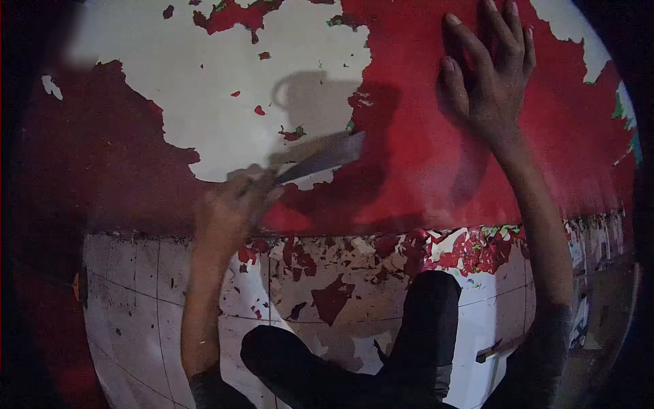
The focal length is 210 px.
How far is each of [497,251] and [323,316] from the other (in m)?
0.803

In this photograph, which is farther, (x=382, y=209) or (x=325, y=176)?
(x=382, y=209)

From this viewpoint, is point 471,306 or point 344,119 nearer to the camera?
point 344,119

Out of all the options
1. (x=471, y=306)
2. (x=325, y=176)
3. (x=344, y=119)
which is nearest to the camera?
(x=344, y=119)

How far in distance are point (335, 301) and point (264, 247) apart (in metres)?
0.320

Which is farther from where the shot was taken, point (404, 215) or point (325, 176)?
point (404, 215)

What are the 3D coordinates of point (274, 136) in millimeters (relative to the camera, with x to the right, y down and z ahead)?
(-63, -91, 234)

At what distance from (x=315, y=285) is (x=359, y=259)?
0.183m

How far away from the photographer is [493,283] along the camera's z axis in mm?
670

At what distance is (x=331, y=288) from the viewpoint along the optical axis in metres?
0.705

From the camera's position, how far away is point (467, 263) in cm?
70.6

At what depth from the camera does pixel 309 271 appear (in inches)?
28.65

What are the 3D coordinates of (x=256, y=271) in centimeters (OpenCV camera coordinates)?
(-26.3, 21.4, 72.6)

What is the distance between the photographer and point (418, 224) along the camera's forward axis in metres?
0.753

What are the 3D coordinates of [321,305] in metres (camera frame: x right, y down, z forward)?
(-0.019, 0.323, 0.687)

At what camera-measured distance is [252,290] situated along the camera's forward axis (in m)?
0.707

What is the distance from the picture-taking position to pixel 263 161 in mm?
280

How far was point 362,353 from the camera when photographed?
62.5 cm

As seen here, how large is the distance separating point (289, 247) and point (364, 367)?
53.2cm

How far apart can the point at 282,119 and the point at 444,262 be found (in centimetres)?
75.7

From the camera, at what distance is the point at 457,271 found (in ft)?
2.297

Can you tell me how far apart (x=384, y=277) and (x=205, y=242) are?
63.0 centimetres

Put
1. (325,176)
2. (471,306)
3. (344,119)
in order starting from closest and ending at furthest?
(344,119)
(325,176)
(471,306)
